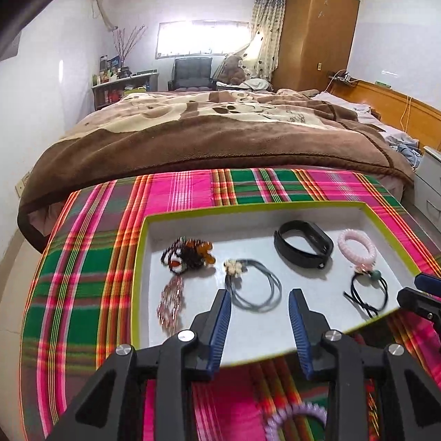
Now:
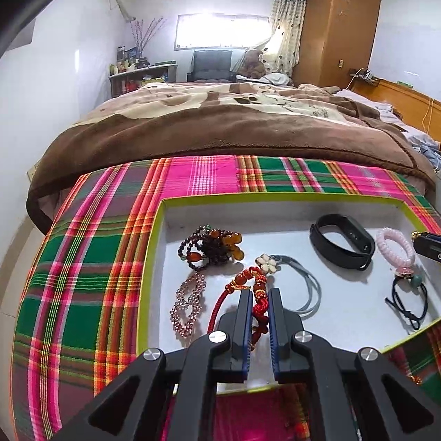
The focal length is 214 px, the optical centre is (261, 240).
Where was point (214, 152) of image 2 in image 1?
[193, 164]
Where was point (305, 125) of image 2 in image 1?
[282, 132]
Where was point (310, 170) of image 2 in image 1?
[279, 179]
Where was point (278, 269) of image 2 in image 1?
[244, 271]
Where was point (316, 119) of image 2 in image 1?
[293, 125]
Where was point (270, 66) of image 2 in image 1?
[249, 71]
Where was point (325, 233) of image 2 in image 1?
[287, 238]
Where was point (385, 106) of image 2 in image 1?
[363, 107]
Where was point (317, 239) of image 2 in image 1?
[279, 244]
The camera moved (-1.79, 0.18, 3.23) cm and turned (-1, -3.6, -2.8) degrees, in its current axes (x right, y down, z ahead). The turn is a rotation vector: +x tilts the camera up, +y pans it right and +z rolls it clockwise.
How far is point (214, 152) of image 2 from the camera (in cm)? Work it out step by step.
In image 1: (193, 164)
Lens distortion: too large to triangulate
Depth ≈ 53.6 cm
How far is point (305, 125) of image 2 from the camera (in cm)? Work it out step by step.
In image 1: (282, 132)
Lens distortion: too large to triangulate
Depth ≈ 68.5 cm
